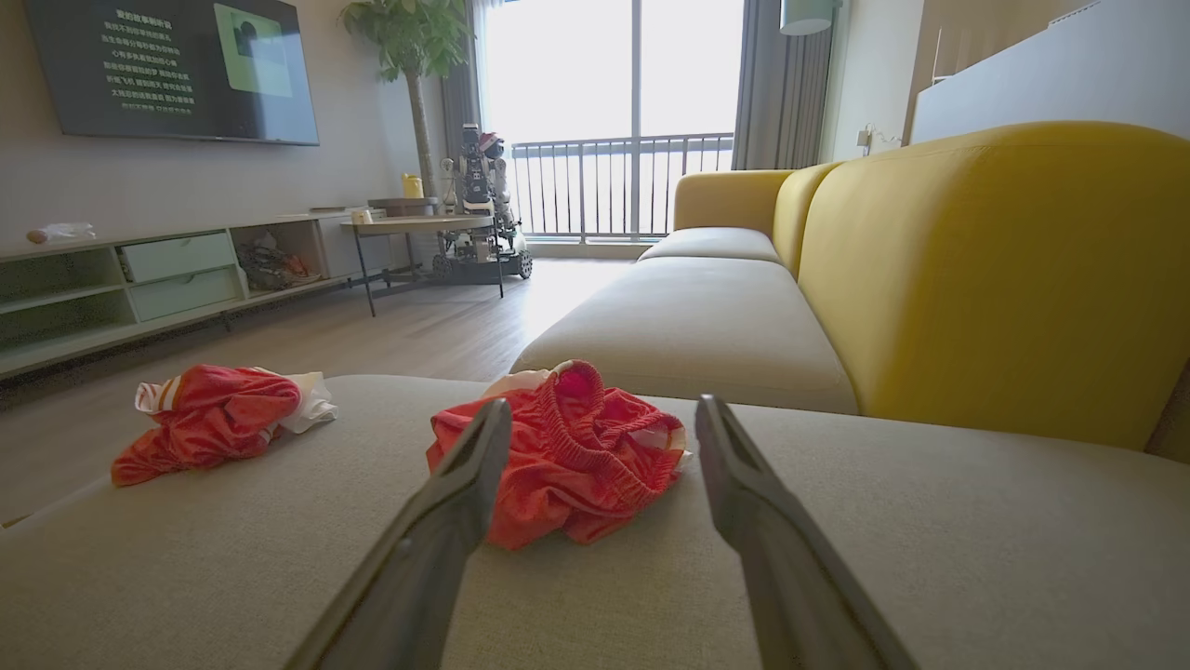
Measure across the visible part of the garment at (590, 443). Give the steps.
True span ≈ 12.1 cm
Endpoints: (584, 542), (596, 370)
Span in pixels = √((596 − 584)² + (542 − 370)²) = 172 px
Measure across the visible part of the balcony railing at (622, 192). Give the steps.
True span ≈ 84.7 cm
Endpoints: (620, 139), (625, 239)
Span in pixels = √((625 − 620)² + (239 − 139)²) = 100 px
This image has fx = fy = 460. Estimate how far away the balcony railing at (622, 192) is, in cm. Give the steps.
Depth = focal length × true span ÷ span in pixels = 460 × 84.7 ÷ 100 = 389.6 cm
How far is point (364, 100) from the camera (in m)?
3.128
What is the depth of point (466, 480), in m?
0.083
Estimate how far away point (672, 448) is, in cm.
34.7
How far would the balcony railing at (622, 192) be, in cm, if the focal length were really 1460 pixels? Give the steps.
Depth = focal length × true span ÷ span in pixels = 1460 × 84.7 ÷ 100 = 1236.6 cm
